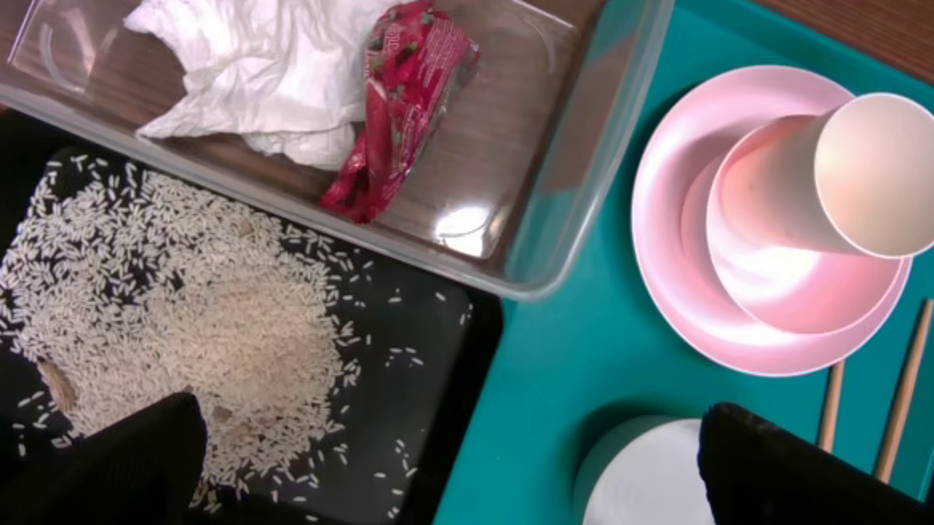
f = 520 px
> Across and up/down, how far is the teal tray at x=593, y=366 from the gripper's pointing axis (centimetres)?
right 8.5, then down 13.6
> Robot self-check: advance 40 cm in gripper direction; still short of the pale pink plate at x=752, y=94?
Nope
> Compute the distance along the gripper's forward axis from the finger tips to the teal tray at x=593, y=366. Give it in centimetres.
17.9
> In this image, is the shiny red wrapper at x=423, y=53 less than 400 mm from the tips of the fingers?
Yep
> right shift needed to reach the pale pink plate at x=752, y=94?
Yep
